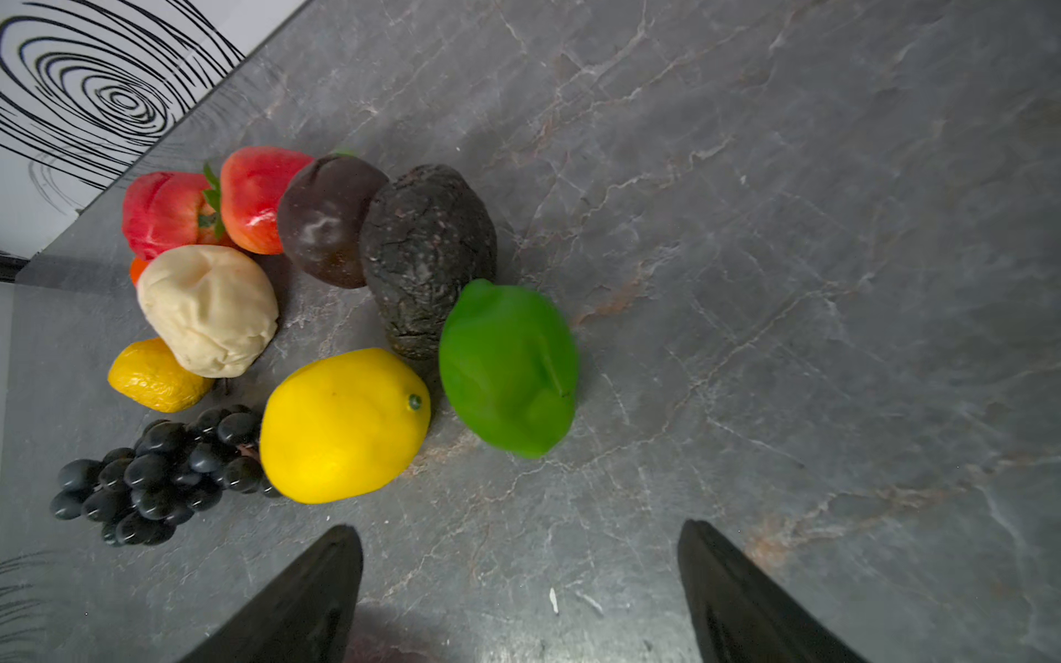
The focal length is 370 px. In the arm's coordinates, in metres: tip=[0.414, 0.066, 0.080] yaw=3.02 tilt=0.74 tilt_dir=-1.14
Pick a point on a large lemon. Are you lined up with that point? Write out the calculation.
Large lemon: pixel (348, 415)
Going straight down, the gripper lands at: (593, 482)
Offset right in the image ≈ -0.088 m
Offset up in the image ≈ 0.026 m
Image right, in the arm's axes = (cos(yaw), sin(yaw)) = (cos(3.02), sin(3.02)) = (-0.993, 0.121)
Image up, in the arm's axes = (-sin(yaw), cos(yaw)) = (-0.121, -0.993)
Move = offset right × image right + offset up × image up = -0.088 × (-0.993, 0.121) + 0.026 × (-0.121, -0.993) = (0.084, -0.036) m
Target = tip + move = (0.414, 0.066) + (0.084, -0.036) = (0.498, 0.030) m
Length of the move = √(0.084² + (-0.036)²) = 0.091 m
Lined up (within 0.02 m)? 0.091 ≥ 0.02, so no
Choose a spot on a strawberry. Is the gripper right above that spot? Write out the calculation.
Strawberry: pixel (260, 171)
Going straight down, the gripper lands at: (593, 482)
Offset right in the image ≈ -0.178 m
Offset up in the image ≈ 0.152 m
Image right, in the arm's axes = (cos(yaw), sin(yaw)) = (cos(3.02), sin(3.02)) = (-0.993, 0.121)
Image up, in the arm's axes = (-sin(yaw), cos(yaw)) = (-0.121, -0.993)
Move = offset right × image right + offset up × image up = -0.178 × (-0.993, 0.121) + 0.152 × (-0.121, -0.993) = (0.158, -0.172) m
Target = tip + move = (0.414, 0.066) + (0.158, -0.172) = (0.572, -0.106) m
Length of the move = √(0.158² + (-0.172)²) = 0.234 m
Lined up (within 0.02 m)? 0.234 ≥ 0.02, so no
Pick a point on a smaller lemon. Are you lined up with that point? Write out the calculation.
Smaller lemon: pixel (145, 376)
Going straight down, the gripper lands at: (593, 482)
Offset right in the image ≈ -0.287 m
Offset up in the image ≈ 0.042 m
Image right, in the arm's axes = (cos(yaw), sin(yaw)) = (cos(3.02), sin(3.02)) = (-0.993, 0.121)
Image up, in the arm's axes = (-sin(yaw), cos(yaw)) = (-0.121, -0.993)
Move = offset right × image right + offset up × image up = -0.287 × (-0.993, 0.121) + 0.042 × (-0.121, -0.993) = (0.280, -0.076) m
Target = tip + move = (0.414, 0.066) + (0.280, -0.076) = (0.694, -0.010) m
Length of the move = √(0.280² + (-0.076)²) = 0.290 m
Lined up (within 0.02 m)? 0.290 ≥ 0.02, so no
